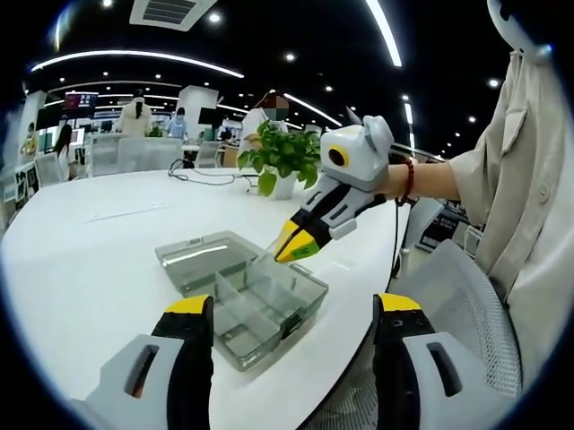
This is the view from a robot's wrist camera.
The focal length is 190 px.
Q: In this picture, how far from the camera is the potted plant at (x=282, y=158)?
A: 69.0 cm
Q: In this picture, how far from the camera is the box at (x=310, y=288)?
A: 25.7 cm
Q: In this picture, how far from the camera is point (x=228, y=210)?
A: 55.4 cm
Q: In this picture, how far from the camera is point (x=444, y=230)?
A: 219.6 cm
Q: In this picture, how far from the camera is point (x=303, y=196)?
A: 89.9 cm
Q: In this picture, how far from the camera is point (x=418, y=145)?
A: 457.9 cm
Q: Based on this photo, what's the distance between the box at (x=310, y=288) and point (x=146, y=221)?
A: 41.3 cm
